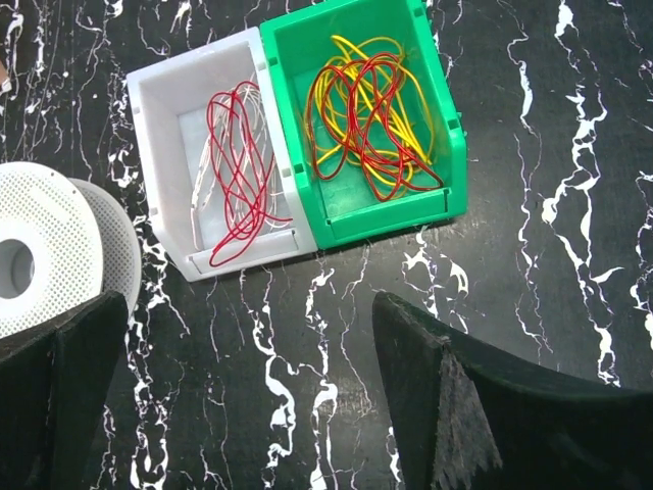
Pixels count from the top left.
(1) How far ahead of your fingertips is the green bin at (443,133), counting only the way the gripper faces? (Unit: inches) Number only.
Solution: 7
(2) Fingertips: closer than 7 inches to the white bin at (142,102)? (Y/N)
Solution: N.
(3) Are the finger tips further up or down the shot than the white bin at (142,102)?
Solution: Down.
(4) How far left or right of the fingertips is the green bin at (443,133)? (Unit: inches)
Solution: 5 to the right
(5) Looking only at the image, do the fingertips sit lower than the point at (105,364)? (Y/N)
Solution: N.
